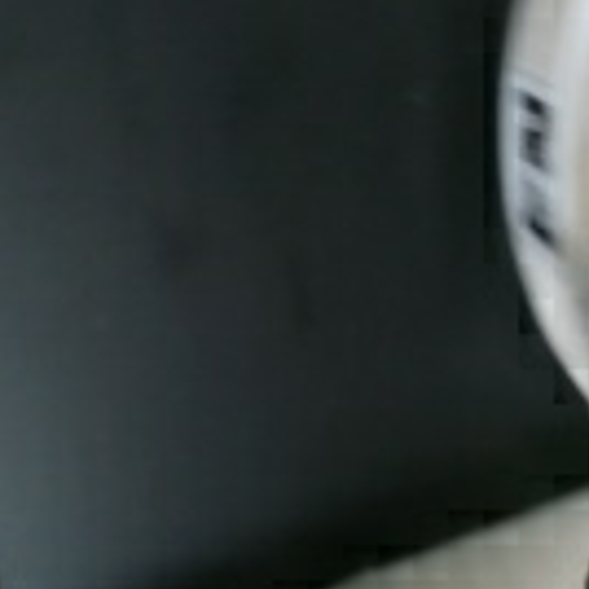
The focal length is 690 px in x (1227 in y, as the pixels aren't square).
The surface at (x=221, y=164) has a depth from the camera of 18.8 cm.
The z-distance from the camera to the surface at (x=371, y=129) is 18.9 cm.
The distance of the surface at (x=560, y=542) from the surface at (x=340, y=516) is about 5.9 cm.
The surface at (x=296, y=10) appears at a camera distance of 18.3 cm.
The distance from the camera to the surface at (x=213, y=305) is 19.3 cm.
